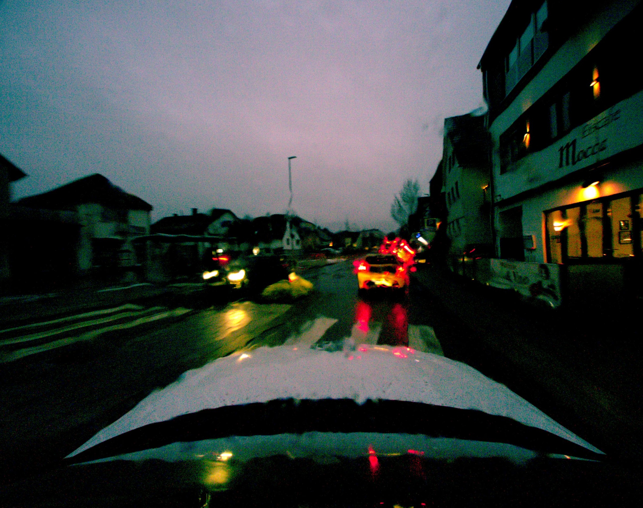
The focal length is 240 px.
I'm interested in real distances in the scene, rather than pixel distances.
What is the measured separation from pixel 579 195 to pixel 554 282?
4061 millimetres

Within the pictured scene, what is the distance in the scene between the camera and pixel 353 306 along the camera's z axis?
6605mm

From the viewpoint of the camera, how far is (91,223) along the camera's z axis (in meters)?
19.9

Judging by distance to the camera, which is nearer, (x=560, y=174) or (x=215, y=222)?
(x=560, y=174)

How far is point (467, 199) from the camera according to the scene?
16447 millimetres

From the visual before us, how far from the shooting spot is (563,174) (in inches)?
286

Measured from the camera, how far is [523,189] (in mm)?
9314

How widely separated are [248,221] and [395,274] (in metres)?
50.8

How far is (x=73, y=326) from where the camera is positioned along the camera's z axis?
5211 mm

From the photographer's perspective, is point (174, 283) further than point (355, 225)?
No

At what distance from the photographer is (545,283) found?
4834 millimetres

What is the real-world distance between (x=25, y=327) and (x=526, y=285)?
36.9ft

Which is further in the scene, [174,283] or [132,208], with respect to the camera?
[132,208]

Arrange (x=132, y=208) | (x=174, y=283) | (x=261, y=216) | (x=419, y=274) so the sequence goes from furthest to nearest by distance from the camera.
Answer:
(x=261, y=216) → (x=132, y=208) → (x=419, y=274) → (x=174, y=283)

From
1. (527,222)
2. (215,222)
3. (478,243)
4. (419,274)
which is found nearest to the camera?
(527,222)

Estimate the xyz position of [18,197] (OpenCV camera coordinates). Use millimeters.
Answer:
(-20491, -3610, 16041)

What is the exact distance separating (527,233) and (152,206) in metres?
29.4

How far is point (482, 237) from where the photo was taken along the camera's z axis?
1618 centimetres

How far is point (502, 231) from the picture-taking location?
36.8 feet

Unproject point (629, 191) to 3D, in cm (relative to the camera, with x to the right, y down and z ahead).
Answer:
(685, -137, 542)

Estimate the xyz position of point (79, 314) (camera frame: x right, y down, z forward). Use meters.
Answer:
(-6.37, 1.59, 6.22)

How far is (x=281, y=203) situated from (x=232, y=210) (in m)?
30.6

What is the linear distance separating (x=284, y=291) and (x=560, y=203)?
29.7 feet
